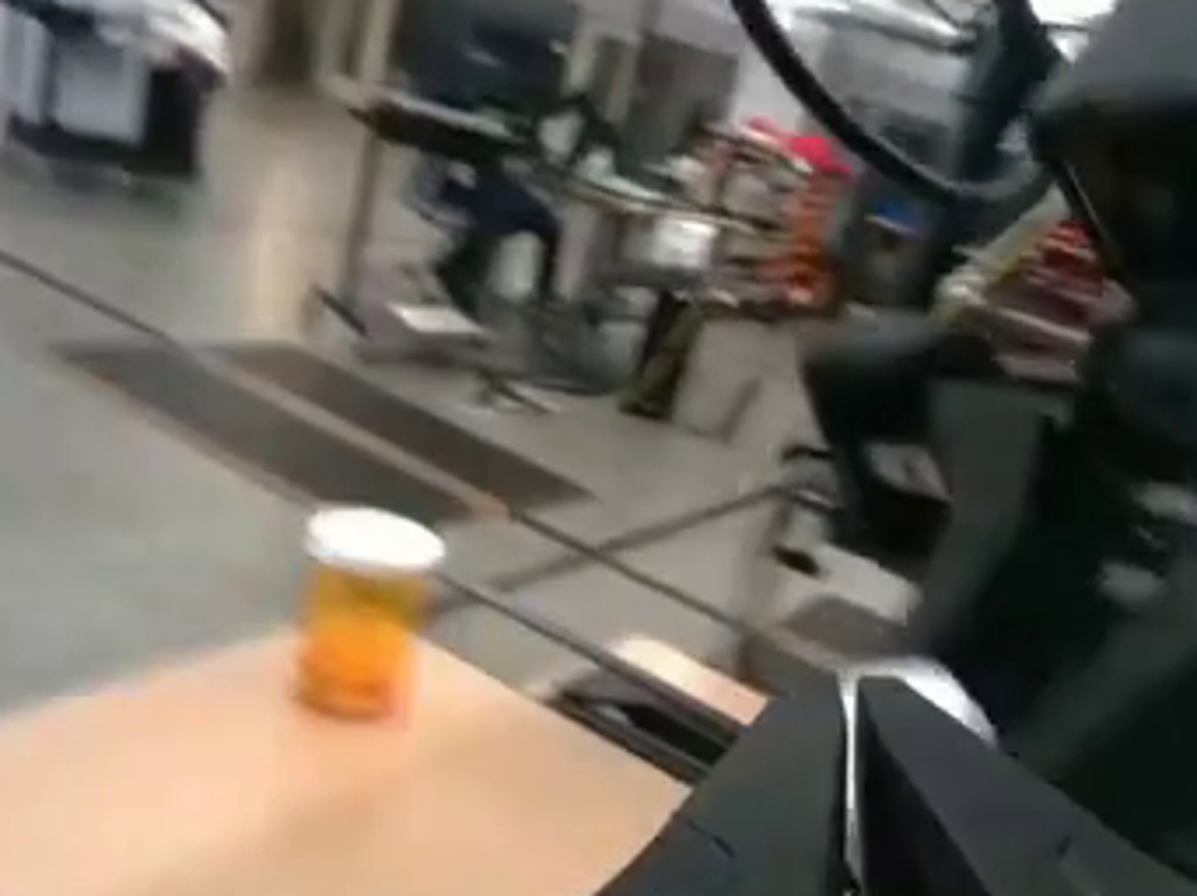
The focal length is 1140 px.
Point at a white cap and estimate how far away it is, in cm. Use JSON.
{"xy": [362, 537], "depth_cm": 40.5}
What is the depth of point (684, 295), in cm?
446.1
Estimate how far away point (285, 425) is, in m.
3.40
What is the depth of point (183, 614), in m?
2.31
